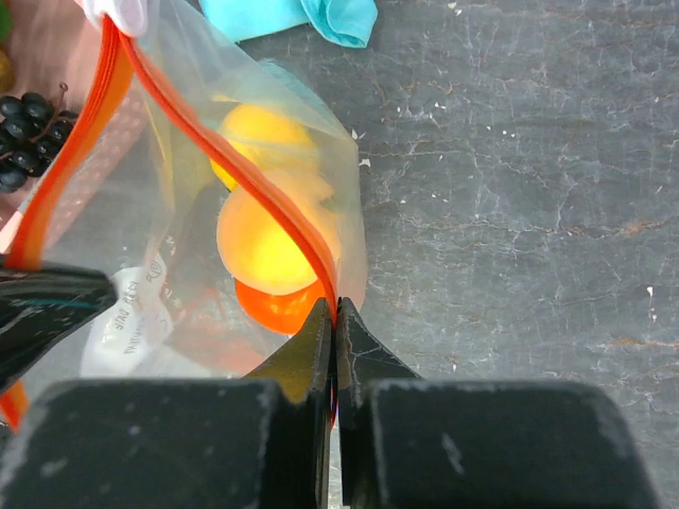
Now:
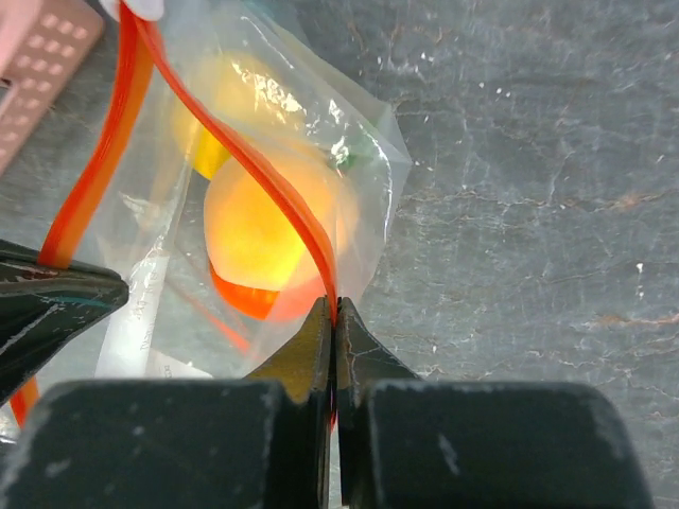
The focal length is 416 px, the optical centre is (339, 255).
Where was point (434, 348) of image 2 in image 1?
[454, 366]
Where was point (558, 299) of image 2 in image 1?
[572, 321]
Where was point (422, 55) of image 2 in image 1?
[436, 104]
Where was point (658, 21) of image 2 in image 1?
[644, 71]
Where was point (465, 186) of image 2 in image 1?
[477, 215]
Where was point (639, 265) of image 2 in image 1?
[649, 289]
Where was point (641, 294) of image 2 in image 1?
[654, 317]
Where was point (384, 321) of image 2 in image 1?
[406, 340]
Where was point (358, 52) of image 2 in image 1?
[380, 103]
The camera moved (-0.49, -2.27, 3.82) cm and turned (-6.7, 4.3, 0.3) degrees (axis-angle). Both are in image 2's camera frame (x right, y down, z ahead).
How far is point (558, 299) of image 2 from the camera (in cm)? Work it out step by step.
Match in image 1: (572, 321)
Lens distortion: small
Corrected for the turn = (572, 321) rotated by (6.7, -4.3, -0.3) degrees = (530, 269)
Disparity in y = 269 - 299 = -30 px
Pixels from centre = 269 - 255 = 14 px
Depth = (focal length × move down - pixels from centre × move ahead) / disparity = (416 × (-2.27) - 14 × 3.82) / (-30) = (-944.32 - 53.48) / (-30) = -997.8 / (-30) = 33.3 cm
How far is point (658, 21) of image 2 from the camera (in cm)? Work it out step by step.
Match in image 1: (644, 71)
Lens distortion: small
Corrected for the turn = (644, 71) rotated by (6.7, -4.3, -0.3) degrees = (614, 19)
Disparity in x = 614 - 658 = -44 px
Pixels from centre = 614 - 339 = 275 px
Depth = (focal length × move right - pixels from centre × move ahead) / disparity = (416 × (-0.49) - 275 × 3.82) / (-44) = (-203.84 - 1050.5) / (-44) = -1254.34 / (-44) = 28.5 cm
